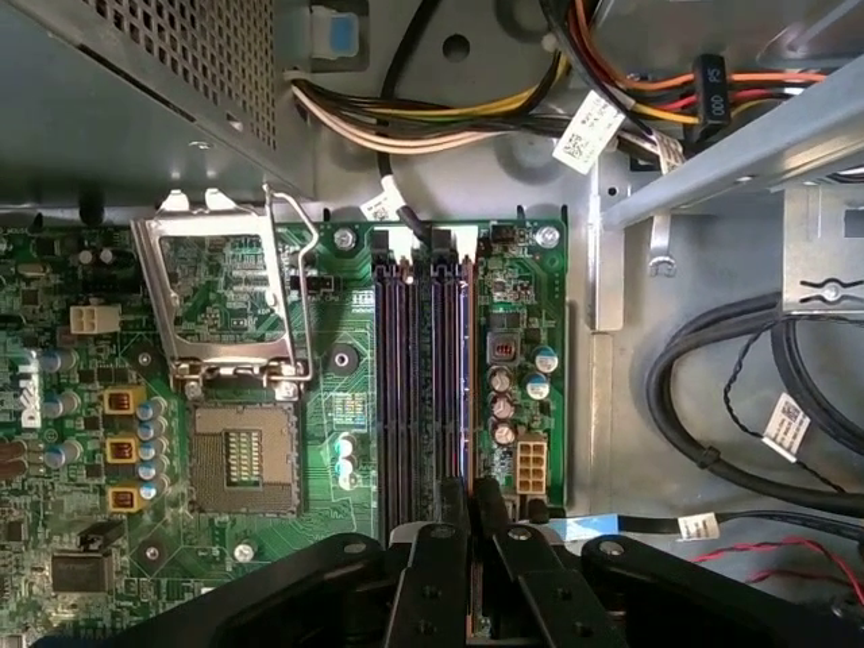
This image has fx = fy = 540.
Query: How far does the open processor socket lie from the point of view of this shot?
Result: 19.8 centimeters
Query: How much is the width of the open processor socket?
Result: 4.1 centimeters
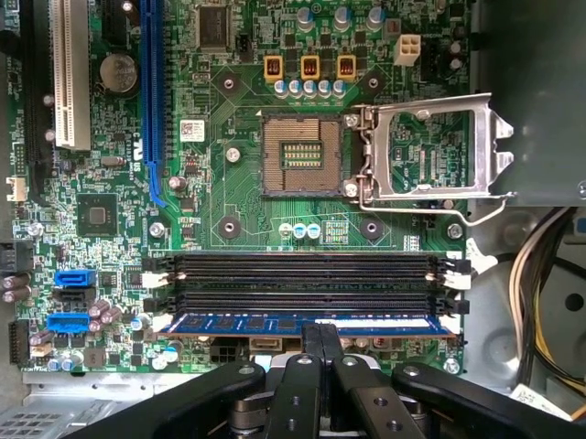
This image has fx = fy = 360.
Query: How far does the open CPU socket lie from the point of view of this shot?
Result: 18.9 centimeters
Query: How much is the width of the open CPU socket?
Result: 4.0 centimeters
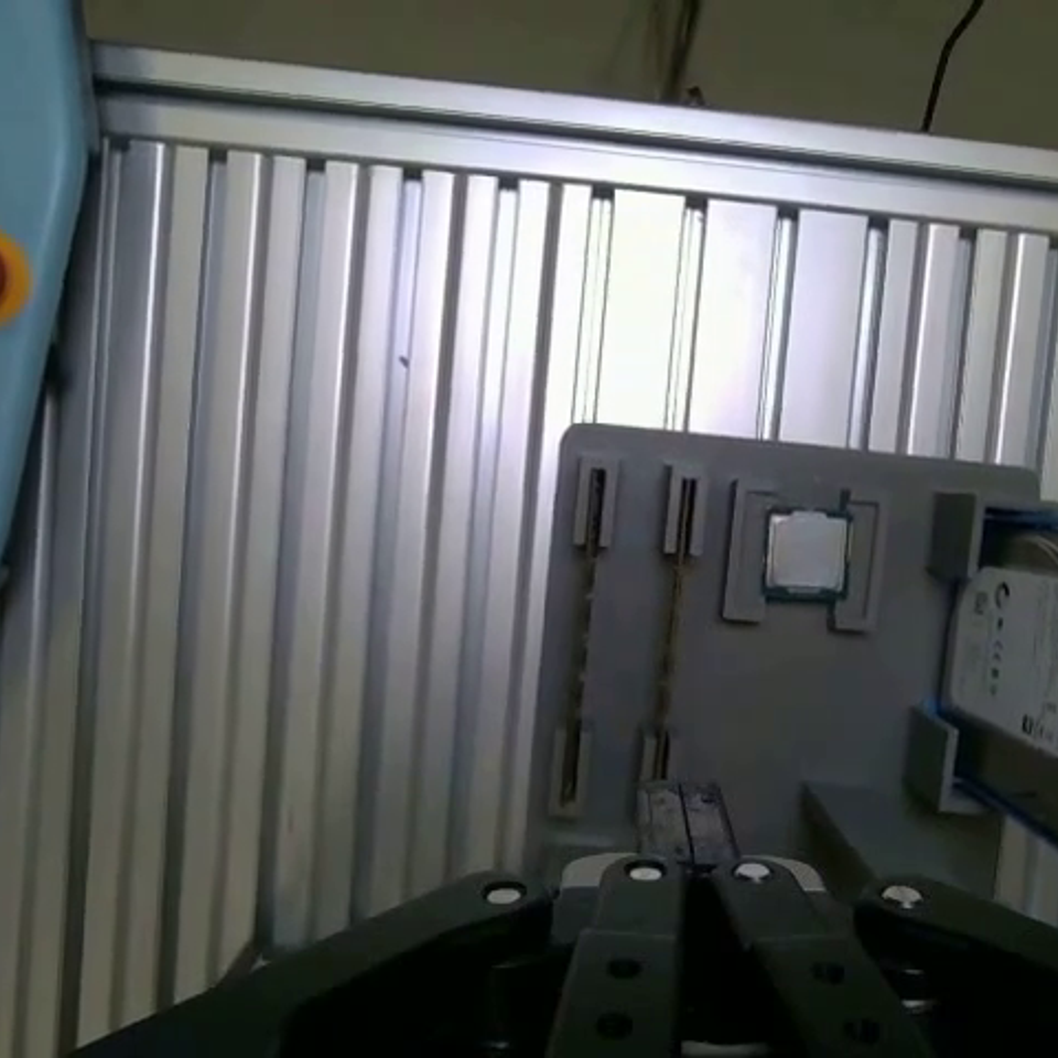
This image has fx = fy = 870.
Query: How far does the ram lie from the point of view of this shot?
Result: 36.3 centimeters
Query: How much is the width of the small silver processor chip?
Result: 3.3 centimeters
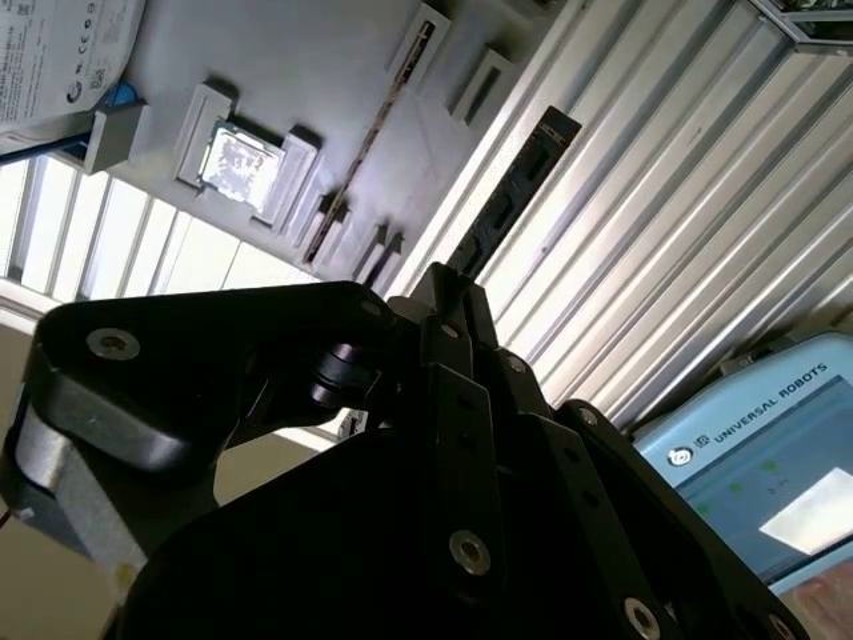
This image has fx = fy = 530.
Query: How far does the ram lie from the point of view of this shot?
Result: 14.2 centimeters
